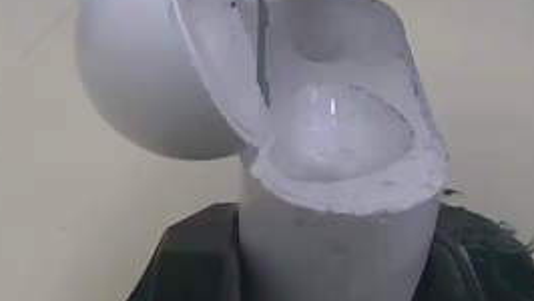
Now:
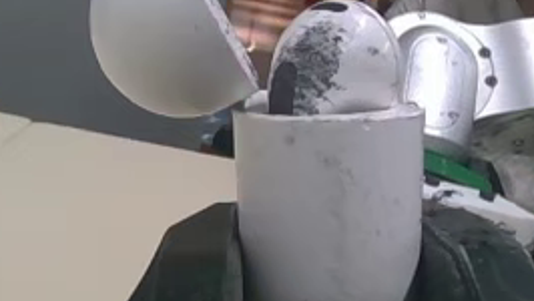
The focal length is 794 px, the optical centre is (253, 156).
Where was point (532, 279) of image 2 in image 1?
on the gripper
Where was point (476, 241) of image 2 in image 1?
on the gripper
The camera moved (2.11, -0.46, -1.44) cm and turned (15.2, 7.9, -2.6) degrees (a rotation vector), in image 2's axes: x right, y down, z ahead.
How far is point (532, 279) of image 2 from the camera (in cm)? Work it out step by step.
In image 1: it moves with the camera, so can't triangulate
Depth by eye: about 7.3 cm
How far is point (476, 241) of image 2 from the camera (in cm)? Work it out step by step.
In image 1: it moves with the camera, so can't triangulate
Depth by eye: about 8.0 cm
